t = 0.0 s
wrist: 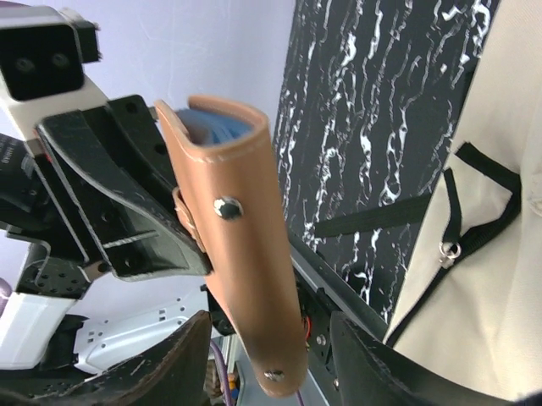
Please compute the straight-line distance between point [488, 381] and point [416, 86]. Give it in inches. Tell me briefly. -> Estimated: 9.7 inches.
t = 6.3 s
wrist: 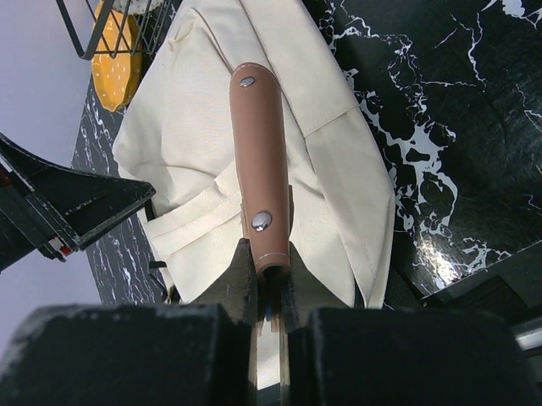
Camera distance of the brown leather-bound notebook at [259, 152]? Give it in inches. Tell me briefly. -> 5.0 inches.
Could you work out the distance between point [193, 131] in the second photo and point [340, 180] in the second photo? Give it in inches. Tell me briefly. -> Estimated: 5.9 inches.
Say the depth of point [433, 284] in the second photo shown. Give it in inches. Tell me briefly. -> 9.7 inches.
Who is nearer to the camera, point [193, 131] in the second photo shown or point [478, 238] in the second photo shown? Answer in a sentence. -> Point [478, 238] in the second photo shown is nearer the lens.
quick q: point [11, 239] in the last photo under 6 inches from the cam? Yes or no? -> no
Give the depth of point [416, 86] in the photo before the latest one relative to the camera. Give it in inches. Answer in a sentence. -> Point [416, 86] in the photo before the latest one sits about 12.1 inches away.
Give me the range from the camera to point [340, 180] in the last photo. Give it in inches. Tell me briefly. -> 9.9 inches, roughly.
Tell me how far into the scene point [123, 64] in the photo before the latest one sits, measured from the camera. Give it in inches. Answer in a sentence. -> It's roughly 23.3 inches from the lens.
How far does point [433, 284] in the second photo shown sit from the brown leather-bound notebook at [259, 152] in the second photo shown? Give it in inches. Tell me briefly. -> Close to 7.4 inches.
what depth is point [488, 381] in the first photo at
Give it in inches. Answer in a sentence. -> It's roughly 6.8 inches from the lens.
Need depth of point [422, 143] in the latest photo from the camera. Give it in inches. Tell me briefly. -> 9.4 inches from the camera.
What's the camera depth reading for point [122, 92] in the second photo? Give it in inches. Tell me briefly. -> 22.2 inches.
